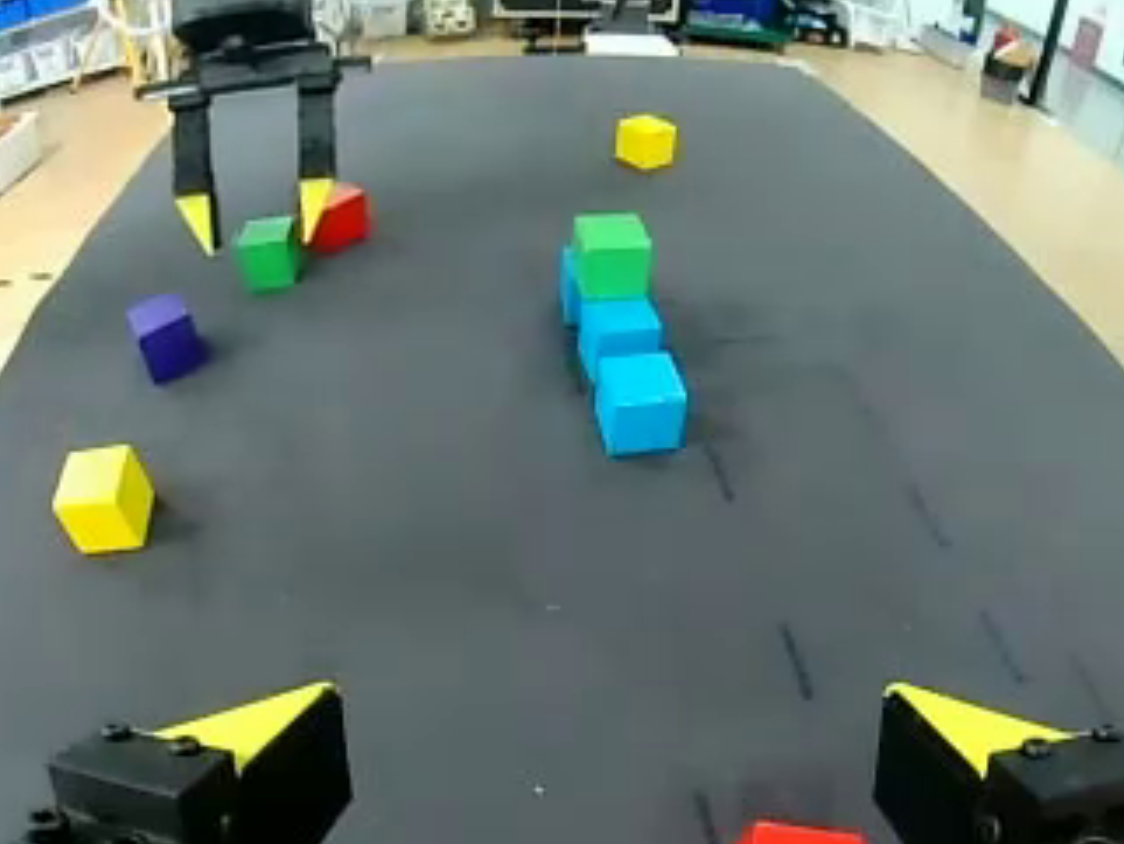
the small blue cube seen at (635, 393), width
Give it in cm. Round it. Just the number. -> 3
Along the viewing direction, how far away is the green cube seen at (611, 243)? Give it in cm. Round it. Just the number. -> 32
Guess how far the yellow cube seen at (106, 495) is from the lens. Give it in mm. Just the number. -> 221
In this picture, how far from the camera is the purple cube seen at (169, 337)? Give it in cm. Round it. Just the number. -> 30
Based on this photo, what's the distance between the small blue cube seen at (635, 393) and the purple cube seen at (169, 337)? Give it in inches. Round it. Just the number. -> 9
